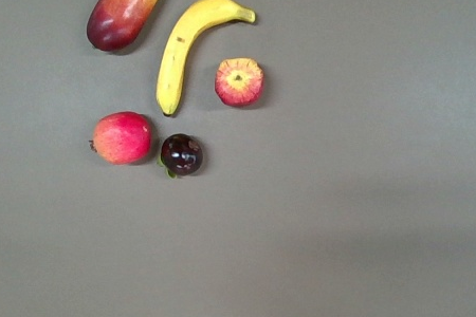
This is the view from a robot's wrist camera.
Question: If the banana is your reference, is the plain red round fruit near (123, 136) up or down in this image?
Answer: down

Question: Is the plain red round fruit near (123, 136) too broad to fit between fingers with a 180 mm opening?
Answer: no

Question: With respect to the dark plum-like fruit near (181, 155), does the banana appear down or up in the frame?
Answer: up

